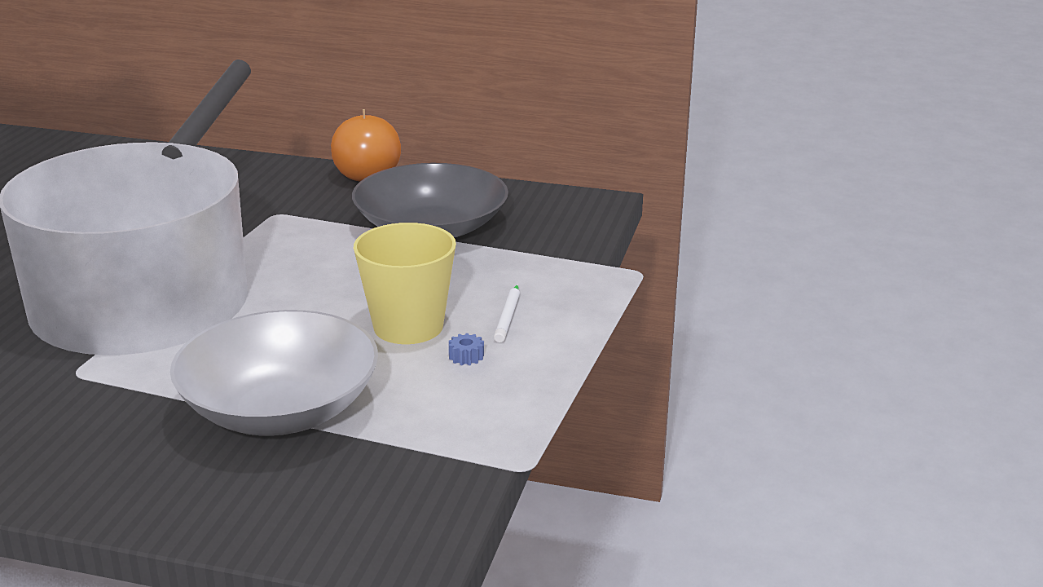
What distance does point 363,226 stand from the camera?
128.0cm

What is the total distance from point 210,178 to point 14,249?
0.194 m

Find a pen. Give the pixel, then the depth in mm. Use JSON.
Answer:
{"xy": [507, 315], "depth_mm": 1096}

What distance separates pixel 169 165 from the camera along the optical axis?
117.6cm

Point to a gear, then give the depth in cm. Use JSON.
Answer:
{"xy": [466, 349], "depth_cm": 103.4}

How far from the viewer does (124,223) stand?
47.13 inches

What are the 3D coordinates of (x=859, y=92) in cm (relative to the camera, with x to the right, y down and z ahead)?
(96.2, -57.2, 354.0)

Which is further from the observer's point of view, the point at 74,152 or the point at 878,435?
the point at 878,435

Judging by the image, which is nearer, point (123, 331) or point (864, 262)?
point (123, 331)

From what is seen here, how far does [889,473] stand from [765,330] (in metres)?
0.462

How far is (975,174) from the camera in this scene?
9.877 ft

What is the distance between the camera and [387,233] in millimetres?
1091

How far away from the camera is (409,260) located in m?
1.104

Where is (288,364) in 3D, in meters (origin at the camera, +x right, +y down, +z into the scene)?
(-0.192, 0.059, 1.021)

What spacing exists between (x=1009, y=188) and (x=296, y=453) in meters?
2.433

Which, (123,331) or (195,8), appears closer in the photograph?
(123,331)

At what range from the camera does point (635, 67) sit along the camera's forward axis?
5.173ft

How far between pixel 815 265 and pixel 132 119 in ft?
4.659

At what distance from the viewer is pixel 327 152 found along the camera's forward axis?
1751mm
